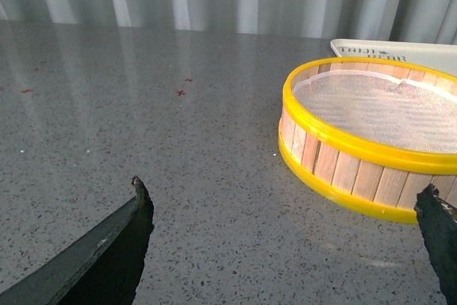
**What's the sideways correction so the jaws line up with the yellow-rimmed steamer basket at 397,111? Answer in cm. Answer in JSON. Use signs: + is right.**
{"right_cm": 15.8}

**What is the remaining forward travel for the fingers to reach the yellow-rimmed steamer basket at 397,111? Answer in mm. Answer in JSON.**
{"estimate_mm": 254}

